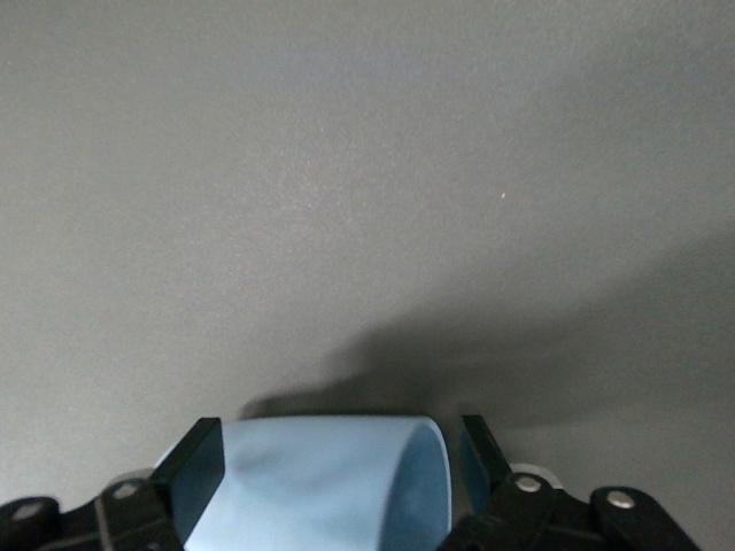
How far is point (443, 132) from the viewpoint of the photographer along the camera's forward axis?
0.15 meters

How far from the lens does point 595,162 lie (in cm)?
13.8

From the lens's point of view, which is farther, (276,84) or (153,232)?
(153,232)

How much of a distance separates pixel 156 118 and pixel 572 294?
0.573 feet

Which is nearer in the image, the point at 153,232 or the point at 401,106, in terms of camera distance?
the point at 401,106

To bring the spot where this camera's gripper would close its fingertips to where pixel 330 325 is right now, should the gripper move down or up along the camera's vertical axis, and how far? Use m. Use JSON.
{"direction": "up", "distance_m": 0.044}

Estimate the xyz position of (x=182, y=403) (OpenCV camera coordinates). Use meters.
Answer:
(-0.094, 0.061, 0.221)

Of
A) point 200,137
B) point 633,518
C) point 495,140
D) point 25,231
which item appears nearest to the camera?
point 633,518

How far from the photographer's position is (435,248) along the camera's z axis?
0.16m

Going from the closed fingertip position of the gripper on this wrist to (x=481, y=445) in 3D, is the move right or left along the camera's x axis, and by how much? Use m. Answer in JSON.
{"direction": "right", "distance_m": 0.042}

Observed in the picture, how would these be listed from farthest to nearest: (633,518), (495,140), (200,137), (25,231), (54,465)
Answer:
(54,465), (25,231), (200,137), (495,140), (633,518)

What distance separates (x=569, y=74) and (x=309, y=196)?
0.316ft

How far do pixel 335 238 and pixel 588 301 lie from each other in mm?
93

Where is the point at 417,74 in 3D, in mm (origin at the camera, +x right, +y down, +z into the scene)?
(15, -68, 147)

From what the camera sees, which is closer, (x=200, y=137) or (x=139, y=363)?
(x=200, y=137)

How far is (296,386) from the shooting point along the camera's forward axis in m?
0.20

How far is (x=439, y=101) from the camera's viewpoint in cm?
14.7

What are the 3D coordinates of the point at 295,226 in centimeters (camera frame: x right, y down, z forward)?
(-3.0, -2.1, 17.6)

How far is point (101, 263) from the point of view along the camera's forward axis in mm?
212

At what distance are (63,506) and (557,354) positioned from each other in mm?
306

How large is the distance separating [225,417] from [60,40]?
7.07 inches

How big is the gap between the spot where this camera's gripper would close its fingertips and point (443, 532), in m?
0.06

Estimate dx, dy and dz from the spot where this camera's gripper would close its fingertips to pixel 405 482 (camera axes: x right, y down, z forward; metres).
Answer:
(0.024, 0.018, 0.011)

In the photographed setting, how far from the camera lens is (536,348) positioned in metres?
0.16

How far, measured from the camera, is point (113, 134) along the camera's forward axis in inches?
7.48

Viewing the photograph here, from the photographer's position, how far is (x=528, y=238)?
0.15 metres

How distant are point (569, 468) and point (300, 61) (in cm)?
18.1
